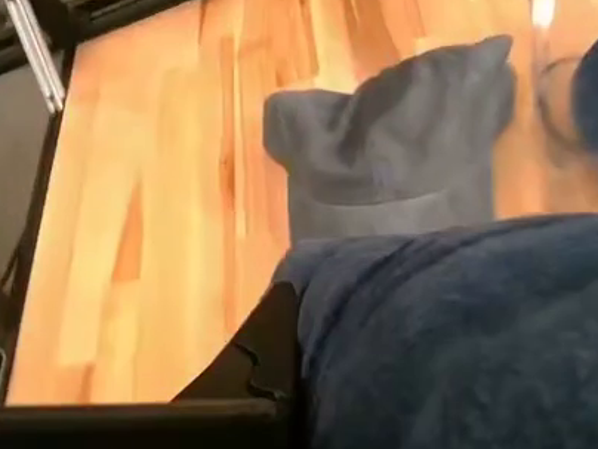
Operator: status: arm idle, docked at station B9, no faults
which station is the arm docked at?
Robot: The arm is docked at station B9.
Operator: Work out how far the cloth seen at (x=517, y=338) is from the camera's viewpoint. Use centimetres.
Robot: 5.9 cm
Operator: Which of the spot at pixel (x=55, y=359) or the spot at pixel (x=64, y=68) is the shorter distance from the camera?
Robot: the spot at pixel (x=55, y=359)
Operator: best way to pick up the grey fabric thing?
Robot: Pinch a raised fold and lift slowly, since it's soft and will sag.
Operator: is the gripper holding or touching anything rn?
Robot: looks to be touching the blue fabric, can't tell if it's gripped
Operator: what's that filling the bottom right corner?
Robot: dark blue, soft-looking fabric
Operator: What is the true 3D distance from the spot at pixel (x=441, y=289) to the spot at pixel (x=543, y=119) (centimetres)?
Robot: 34.8 cm
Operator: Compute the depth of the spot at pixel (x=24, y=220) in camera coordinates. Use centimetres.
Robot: 50.5 cm
